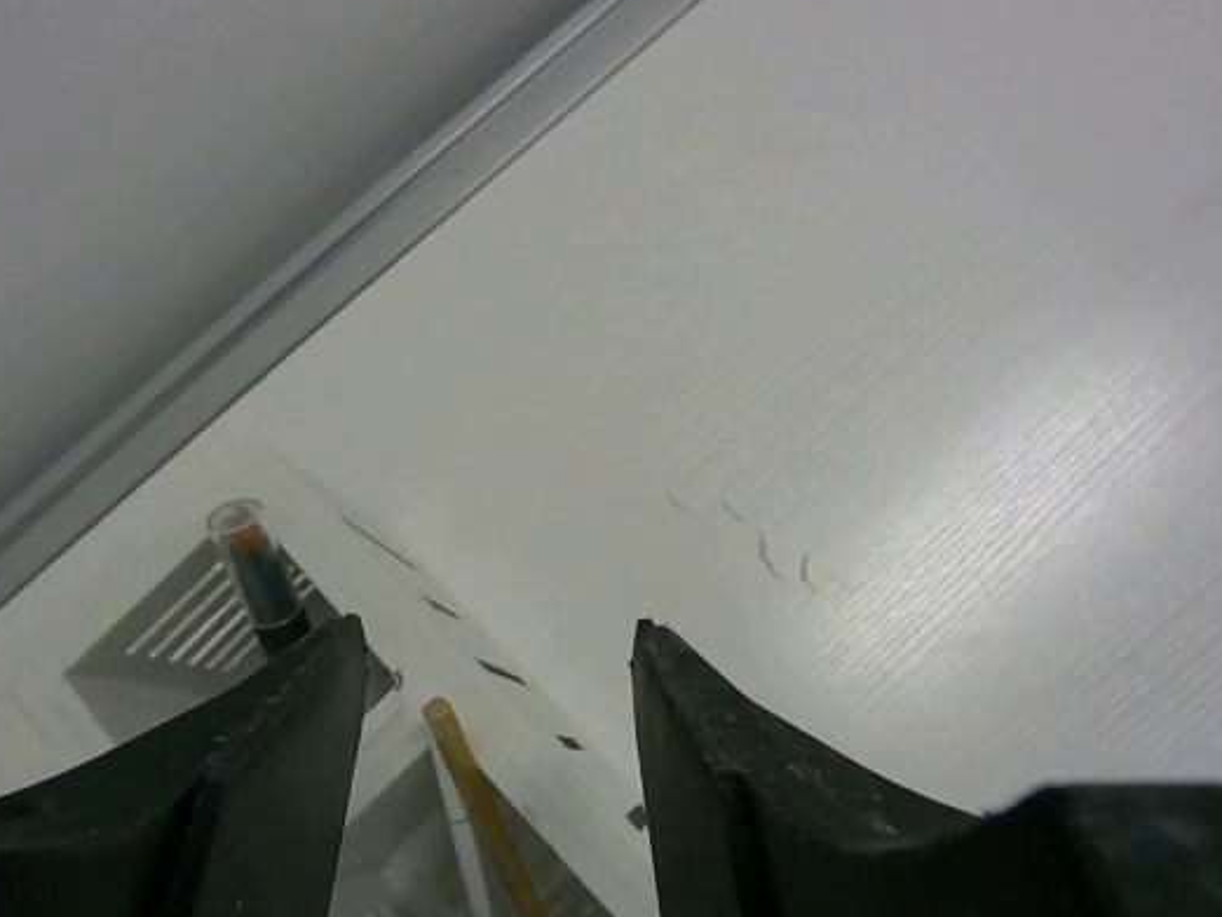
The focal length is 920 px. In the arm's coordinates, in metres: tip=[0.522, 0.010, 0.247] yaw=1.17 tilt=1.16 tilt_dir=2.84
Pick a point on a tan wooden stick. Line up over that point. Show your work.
Tan wooden stick: pixel (444, 723)
Where the gripper would land: (657, 728)
Offset right in the image ≈ -0.041 m
Offset up in the image ≈ -0.005 m
Image right, in the arm's axes = (cos(yaw), sin(yaw)) = (cos(1.17), sin(1.17)) = (0.390, 0.921)
Image up, in the arm's axes = (-sin(yaw), cos(yaw)) = (-0.921, 0.390)
Move = offset right * image right + offset up * image up = -0.041 * (0.390, 0.921) + (-0.005) * (-0.921, 0.390) = (-0.011, -0.040) m
New position = tip + move = (0.522, 0.010) + (-0.011, -0.040) = (0.511, -0.030) m
Distance to move = sqrt((-0.011)^2 + (-0.040)^2) = 0.041 m
Lined up before moving (within 0.02 m)? 0.041 >= 0.02, so no
